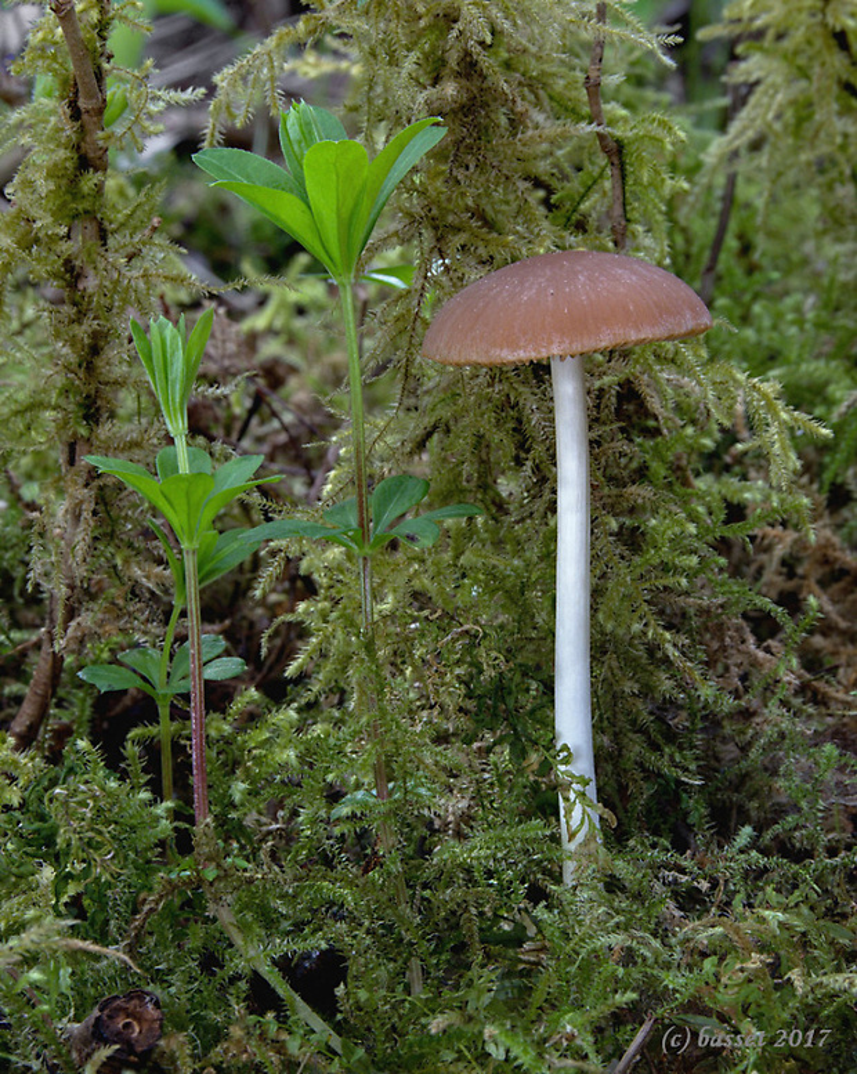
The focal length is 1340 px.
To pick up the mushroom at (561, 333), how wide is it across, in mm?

43 mm.

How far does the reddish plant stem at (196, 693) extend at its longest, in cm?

4.1 cm.

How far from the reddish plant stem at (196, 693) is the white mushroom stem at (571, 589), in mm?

62 mm.

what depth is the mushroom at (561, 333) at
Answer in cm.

19.3 cm.

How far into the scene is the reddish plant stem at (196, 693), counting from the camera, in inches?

7.7 in.

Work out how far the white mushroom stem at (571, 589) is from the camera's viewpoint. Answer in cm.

21.7 cm.

